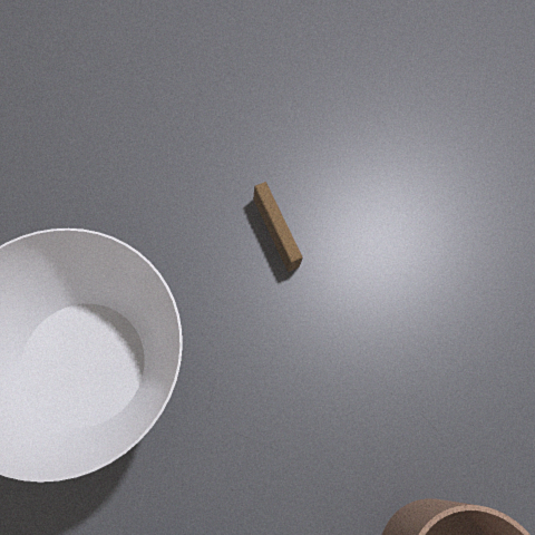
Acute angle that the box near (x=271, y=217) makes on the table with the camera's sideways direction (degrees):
66
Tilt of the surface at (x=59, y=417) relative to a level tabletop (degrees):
1
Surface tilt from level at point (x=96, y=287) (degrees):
61
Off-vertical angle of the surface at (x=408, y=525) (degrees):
1
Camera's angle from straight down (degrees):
19
